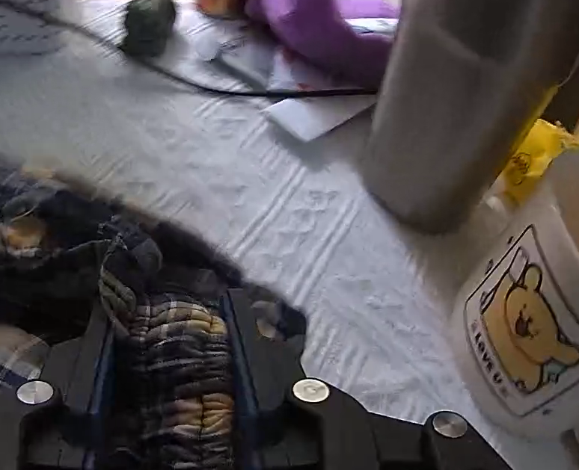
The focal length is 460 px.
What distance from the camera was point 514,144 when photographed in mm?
202

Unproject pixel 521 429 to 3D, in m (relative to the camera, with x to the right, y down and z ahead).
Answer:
(0.109, 0.087, 0.176)

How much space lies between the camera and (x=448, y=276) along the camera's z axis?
22.9 cm

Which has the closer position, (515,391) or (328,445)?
(328,445)

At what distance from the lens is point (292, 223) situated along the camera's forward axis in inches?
8.89

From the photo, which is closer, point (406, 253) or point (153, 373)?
point (153, 373)

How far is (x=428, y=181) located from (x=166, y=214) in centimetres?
12.9

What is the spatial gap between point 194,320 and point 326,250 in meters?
0.121

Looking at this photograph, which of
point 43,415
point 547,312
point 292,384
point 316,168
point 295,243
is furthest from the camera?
point 316,168

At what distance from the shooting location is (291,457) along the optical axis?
0.075 meters

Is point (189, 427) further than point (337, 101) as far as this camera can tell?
No

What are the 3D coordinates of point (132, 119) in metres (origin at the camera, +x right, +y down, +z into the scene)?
(-0.089, -0.067, 0.248)

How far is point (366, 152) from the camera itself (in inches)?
9.85

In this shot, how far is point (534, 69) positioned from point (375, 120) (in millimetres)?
89

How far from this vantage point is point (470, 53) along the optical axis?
0.553 ft

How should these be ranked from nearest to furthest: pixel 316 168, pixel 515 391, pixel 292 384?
pixel 292 384
pixel 515 391
pixel 316 168

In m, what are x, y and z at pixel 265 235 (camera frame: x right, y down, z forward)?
(-0.011, 0.000, 0.218)

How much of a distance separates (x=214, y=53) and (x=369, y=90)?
0.109 meters

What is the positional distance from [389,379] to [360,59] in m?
0.188

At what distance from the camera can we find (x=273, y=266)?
0.208 metres

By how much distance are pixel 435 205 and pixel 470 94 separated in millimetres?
66

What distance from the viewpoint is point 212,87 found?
11.03 inches

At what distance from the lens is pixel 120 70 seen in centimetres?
27.6
